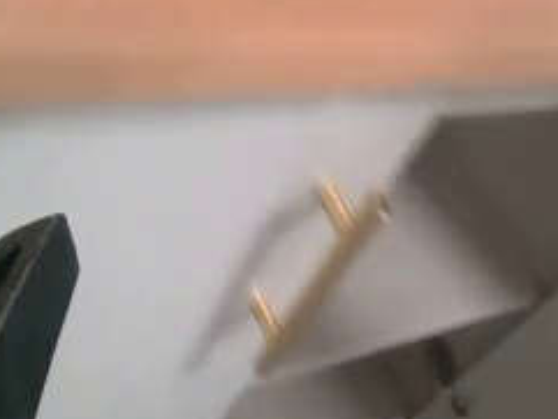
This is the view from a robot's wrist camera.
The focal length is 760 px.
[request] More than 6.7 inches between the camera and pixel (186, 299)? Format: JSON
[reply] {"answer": true}
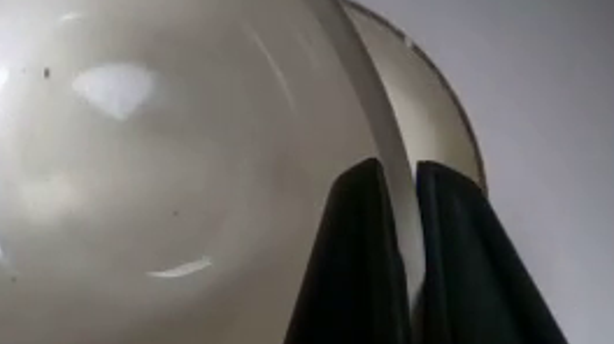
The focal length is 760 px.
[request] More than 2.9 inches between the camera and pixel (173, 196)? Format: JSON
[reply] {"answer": true}
